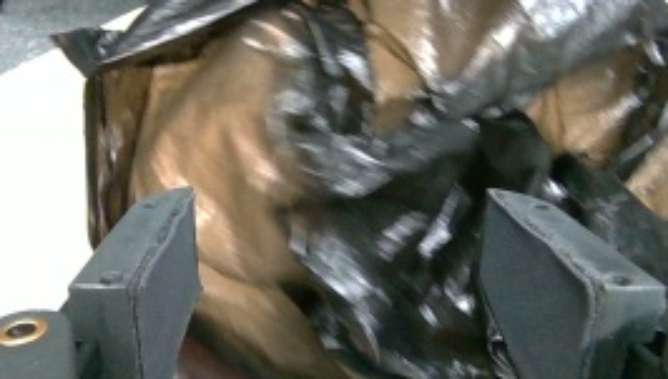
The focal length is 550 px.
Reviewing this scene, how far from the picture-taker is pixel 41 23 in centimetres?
136.5

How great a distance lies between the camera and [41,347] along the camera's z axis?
0.06 m

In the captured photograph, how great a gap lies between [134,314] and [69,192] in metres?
0.38

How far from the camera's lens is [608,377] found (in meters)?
0.07

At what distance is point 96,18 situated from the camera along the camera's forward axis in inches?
55.91

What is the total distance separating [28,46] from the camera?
131.4 cm

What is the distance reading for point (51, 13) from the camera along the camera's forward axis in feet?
4.57

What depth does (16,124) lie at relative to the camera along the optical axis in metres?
0.43

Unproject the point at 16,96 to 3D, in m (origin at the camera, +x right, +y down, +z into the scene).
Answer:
(-0.272, -0.080, 0.448)

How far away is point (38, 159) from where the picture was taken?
1.371 ft

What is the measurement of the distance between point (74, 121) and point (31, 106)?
39mm

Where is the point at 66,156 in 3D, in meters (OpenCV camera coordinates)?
(-0.216, -0.026, 0.425)

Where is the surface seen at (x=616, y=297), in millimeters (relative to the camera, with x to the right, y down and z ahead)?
(36, 14, 71)

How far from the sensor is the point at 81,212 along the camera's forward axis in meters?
0.40
